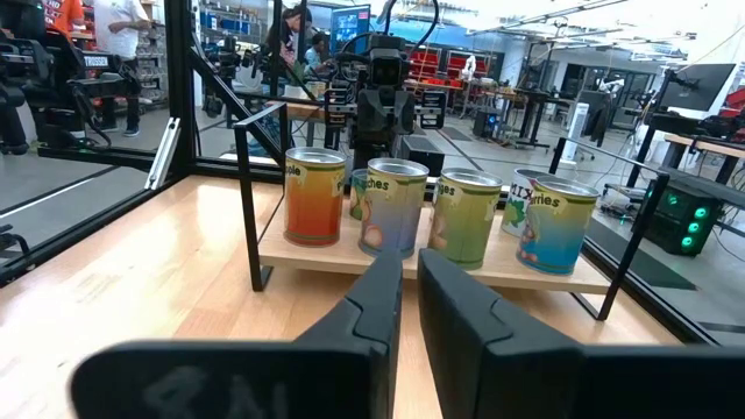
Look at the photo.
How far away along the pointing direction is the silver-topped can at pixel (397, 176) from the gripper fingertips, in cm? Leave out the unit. 28.5
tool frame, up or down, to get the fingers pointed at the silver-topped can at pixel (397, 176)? down
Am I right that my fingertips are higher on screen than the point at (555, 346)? yes
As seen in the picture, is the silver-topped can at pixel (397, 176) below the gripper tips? no
